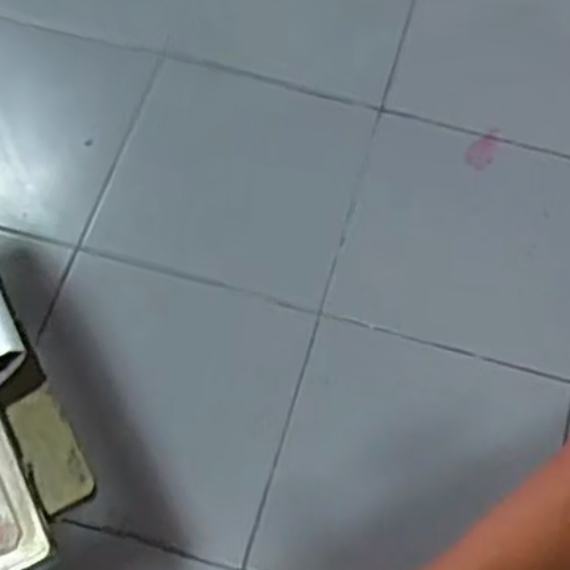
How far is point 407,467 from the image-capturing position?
140.4 centimetres

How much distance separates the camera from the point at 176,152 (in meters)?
1.556

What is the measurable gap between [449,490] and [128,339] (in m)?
0.535

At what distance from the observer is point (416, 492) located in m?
1.395

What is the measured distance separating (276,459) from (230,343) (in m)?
0.189

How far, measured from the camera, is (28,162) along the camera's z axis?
1.579 meters

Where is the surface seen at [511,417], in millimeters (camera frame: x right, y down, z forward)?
(340, 199, 1414)

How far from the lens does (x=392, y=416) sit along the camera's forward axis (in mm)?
1418

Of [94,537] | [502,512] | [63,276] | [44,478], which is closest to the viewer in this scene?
[502,512]

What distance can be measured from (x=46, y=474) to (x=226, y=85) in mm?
1173

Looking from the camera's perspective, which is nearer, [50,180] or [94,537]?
[94,537]

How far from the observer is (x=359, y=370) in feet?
4.685

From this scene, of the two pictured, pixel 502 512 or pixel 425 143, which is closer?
pixel 502 512

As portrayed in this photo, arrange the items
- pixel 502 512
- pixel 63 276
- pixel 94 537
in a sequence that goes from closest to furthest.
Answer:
pixel 502 512 → pixel 94 537 → pixel 63 276

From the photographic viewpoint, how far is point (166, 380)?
143.4 cm

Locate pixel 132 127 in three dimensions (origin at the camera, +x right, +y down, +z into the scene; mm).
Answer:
(-249, -258, 1535)

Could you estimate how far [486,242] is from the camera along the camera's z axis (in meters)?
1.573

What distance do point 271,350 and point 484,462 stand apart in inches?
14.23

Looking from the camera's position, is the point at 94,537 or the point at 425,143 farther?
the point at 425,143

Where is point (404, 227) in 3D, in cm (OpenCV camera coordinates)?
(20.2, -9.7, 158.2)

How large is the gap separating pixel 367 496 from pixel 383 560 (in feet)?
0.300

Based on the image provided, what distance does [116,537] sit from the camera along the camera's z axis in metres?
1.315

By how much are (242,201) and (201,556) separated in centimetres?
58.4
